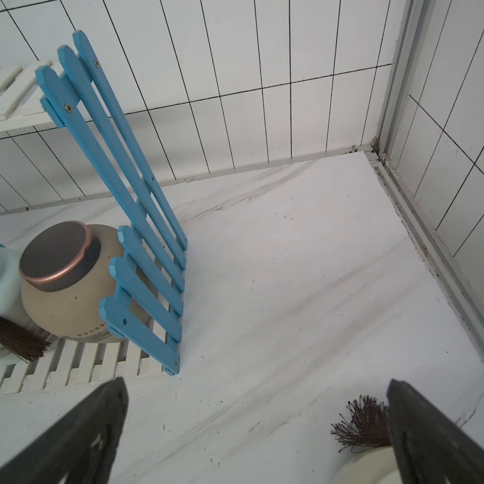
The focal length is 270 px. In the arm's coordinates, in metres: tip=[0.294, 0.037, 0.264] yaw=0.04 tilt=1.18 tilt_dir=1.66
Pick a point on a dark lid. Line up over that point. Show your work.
Dark lid: at (60, 256)
Where the gripper would land: (284, 462)
Error right in the image ~ -0.206 m
Error up in the image ~ 0.140 m
Image right, in the arm's axes = (cos(yaw), sin(yaw)) = (cos(0.04), sin(0.04)) = (0.999, 0.040)
Image up, in the arm's axes = (-sin(yaw), cos(yaw)) = (-0.040, 0.999)
Move = error right * image right + error up * image up = -0.206 * (0.999, 0.040) + 0.140 * (-0.040, 0.999) = (-0.211, 0.132) m
New position = tip + move = (0.294, 0.037) + (-0.211, 0.132) = (0.083, 0.169) m
Length of the move = sqrt((-0.211)**2 + 0.132**2) = 0.249 m
Lined up to begin with (within 0.02 m)? 0.249 >= 0.02, so no
